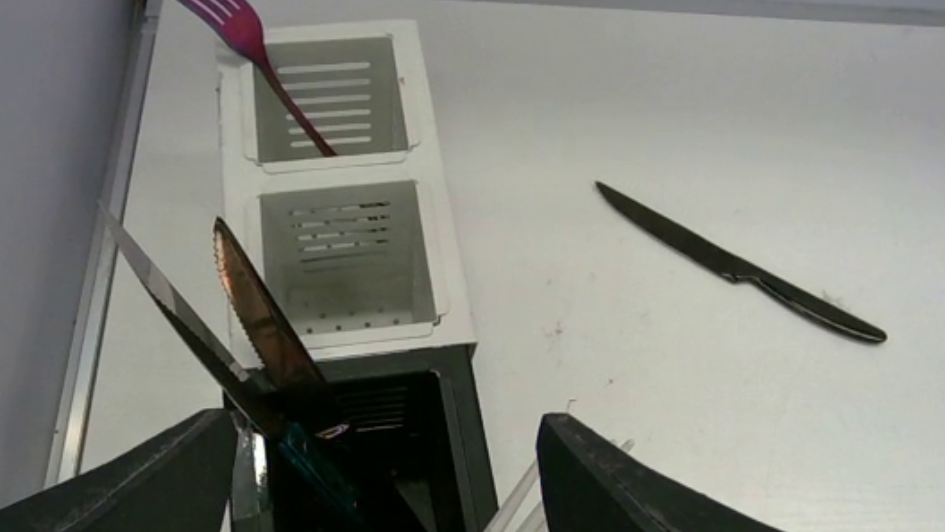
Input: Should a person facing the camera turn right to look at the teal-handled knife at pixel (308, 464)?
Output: yes
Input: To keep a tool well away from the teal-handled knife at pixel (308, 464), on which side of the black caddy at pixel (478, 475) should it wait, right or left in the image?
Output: right
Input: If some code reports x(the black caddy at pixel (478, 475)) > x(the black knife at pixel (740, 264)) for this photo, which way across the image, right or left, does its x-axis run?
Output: left
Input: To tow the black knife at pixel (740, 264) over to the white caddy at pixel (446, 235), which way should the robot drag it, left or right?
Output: left
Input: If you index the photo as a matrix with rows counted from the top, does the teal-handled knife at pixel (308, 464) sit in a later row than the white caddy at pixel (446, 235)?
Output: yes
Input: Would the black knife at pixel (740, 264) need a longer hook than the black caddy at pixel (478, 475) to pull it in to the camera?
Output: yes
